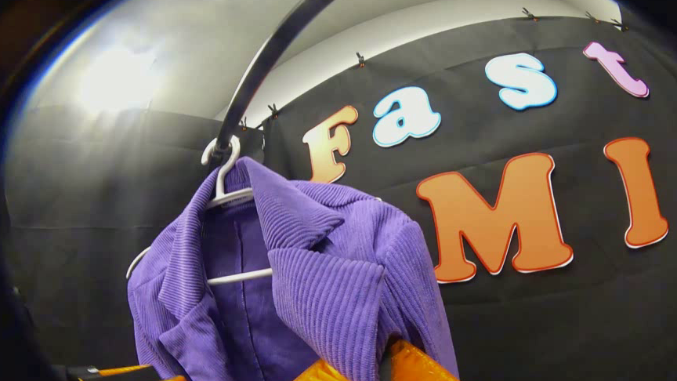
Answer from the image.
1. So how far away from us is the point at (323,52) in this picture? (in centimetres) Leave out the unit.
182.0
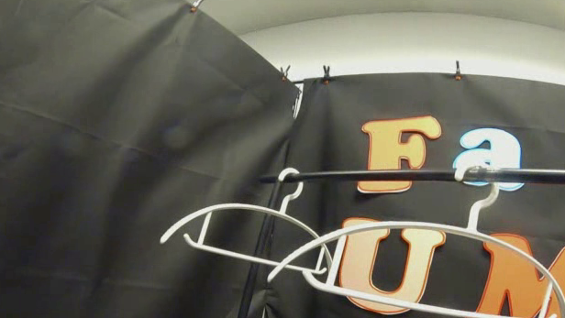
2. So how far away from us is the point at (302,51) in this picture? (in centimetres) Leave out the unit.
243.0
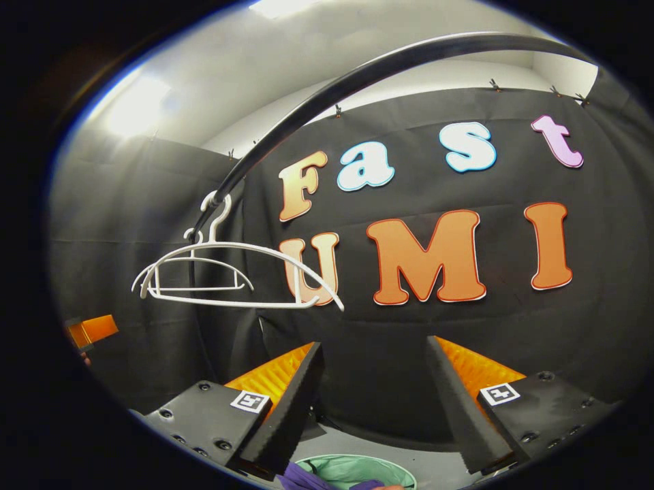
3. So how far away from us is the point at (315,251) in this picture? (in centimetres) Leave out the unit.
91.7
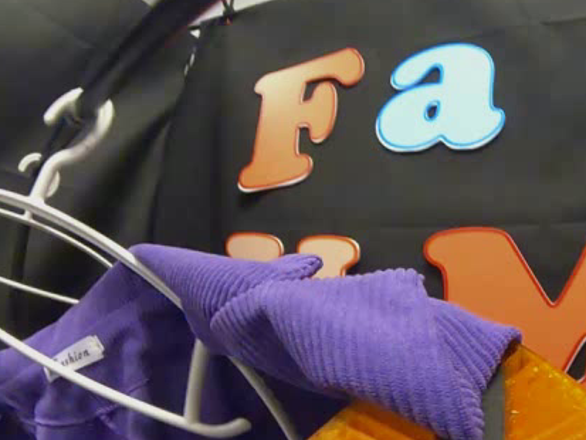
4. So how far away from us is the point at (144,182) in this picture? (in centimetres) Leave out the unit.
117.5
